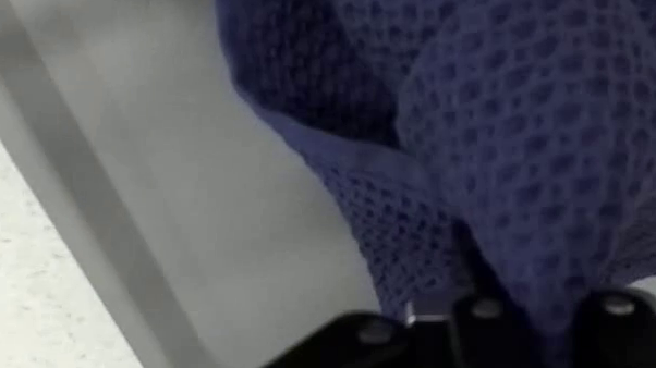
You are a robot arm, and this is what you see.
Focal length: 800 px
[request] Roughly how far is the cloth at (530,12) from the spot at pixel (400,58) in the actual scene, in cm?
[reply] 2.7
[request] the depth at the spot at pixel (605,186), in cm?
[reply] 13.1
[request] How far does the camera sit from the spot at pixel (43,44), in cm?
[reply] 25.5
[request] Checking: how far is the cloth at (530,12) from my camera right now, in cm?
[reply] 13.7
